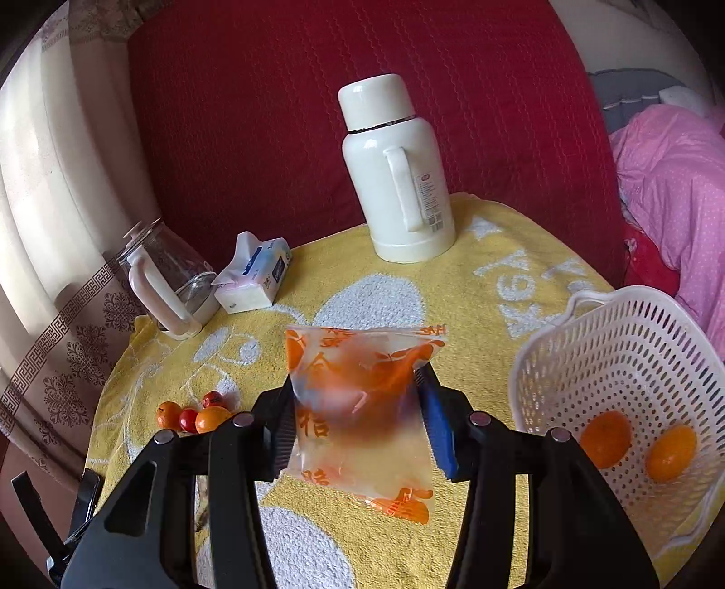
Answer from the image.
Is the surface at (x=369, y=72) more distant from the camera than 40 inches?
No

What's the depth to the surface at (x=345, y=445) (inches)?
4.0 inches

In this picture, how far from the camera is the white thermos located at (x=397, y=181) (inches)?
10.7 inches

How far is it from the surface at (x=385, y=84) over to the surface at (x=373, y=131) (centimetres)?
6.2 centimetres

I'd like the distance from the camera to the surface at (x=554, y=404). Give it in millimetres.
160 millimetres

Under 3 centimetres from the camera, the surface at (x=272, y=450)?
No

